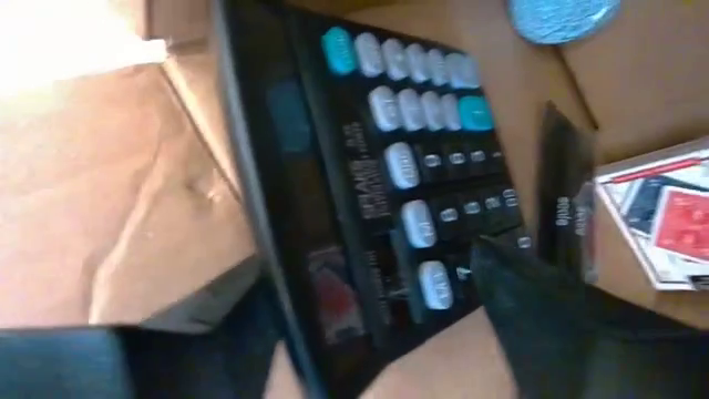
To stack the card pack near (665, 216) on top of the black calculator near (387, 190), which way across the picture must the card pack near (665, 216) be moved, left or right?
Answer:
left
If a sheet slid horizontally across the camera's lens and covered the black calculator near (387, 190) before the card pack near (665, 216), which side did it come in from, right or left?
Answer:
left
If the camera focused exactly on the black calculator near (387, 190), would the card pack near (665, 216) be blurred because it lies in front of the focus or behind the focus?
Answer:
behind the focus
